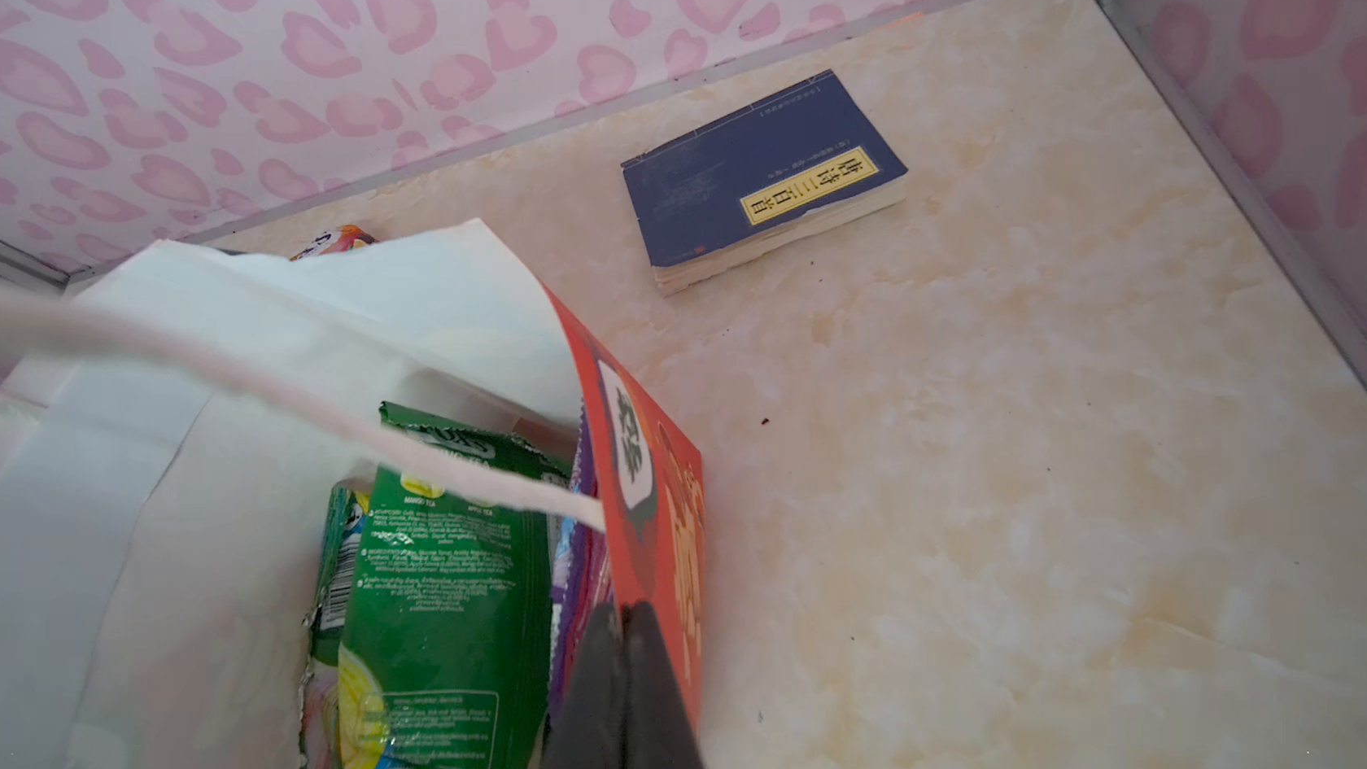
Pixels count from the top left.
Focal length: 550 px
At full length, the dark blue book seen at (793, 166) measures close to 18.5 cm.
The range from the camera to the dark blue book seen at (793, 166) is 41.0 cm.
